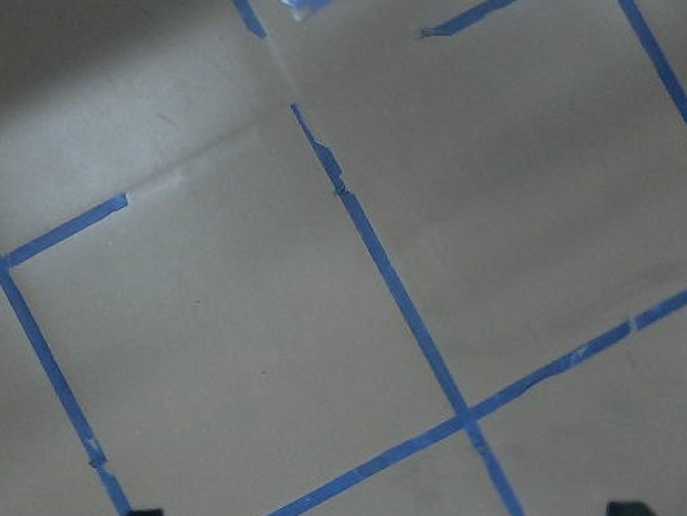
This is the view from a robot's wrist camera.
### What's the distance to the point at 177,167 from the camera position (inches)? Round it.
20 in

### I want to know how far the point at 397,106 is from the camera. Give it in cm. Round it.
51 cm

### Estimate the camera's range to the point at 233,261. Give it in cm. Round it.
50 cm

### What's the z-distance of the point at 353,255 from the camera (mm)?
505 mm

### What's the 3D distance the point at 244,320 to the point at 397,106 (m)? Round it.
0.19 m

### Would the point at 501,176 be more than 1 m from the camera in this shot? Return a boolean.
false

